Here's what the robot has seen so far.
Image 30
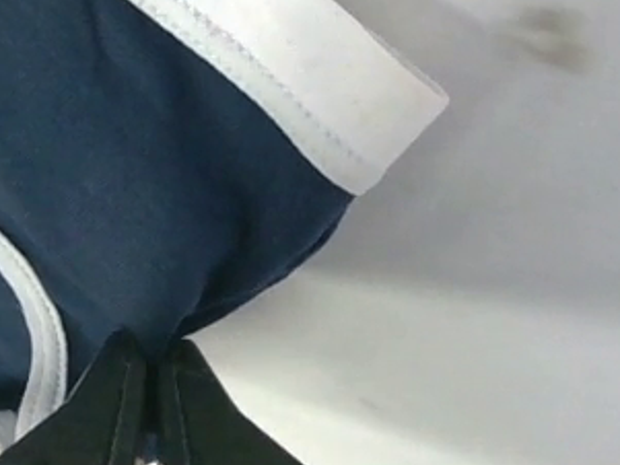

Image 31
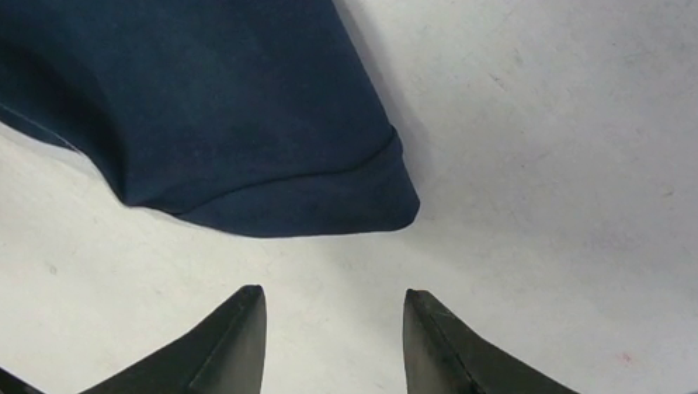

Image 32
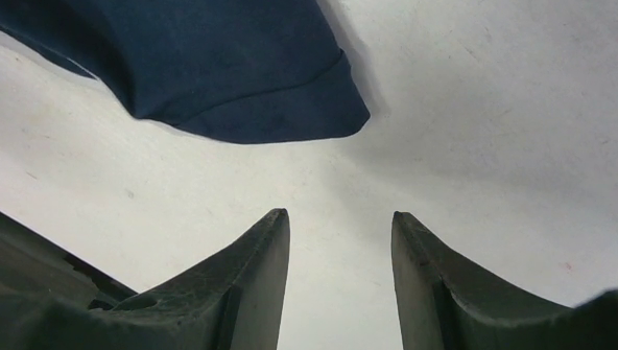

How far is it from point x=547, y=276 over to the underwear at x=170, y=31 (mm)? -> 176mm or so.
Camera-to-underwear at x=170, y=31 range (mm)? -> Somewhere near 154mm.
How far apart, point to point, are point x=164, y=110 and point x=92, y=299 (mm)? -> I'd say 218mm.
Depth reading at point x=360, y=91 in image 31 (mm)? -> 150mm, roughly.
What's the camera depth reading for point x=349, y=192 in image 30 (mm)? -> 137mm from the camera.
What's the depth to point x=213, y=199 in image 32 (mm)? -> Roughly 215mm.
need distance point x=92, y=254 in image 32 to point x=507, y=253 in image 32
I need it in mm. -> ~237mm
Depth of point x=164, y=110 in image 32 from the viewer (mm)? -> The camera is 178mm from point x=164, y=110 in image 32.
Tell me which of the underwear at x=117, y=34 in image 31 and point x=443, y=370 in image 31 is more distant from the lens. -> Looks like the underwear at x=117, y=34 in image 31.
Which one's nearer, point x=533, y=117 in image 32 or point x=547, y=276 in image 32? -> That would be point x=533, y=117 in image 32.
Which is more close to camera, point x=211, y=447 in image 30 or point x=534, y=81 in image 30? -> Point x=211, y=447 in image 30, it seems.
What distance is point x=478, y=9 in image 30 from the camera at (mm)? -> Maybe 127mm.
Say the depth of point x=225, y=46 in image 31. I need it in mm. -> Roughly 148mm from the viewpoint.
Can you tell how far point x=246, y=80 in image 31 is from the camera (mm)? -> It's 152mm away.
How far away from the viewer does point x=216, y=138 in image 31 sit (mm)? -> 165mm.
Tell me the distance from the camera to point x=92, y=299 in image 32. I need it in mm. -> 336mm, roughly.
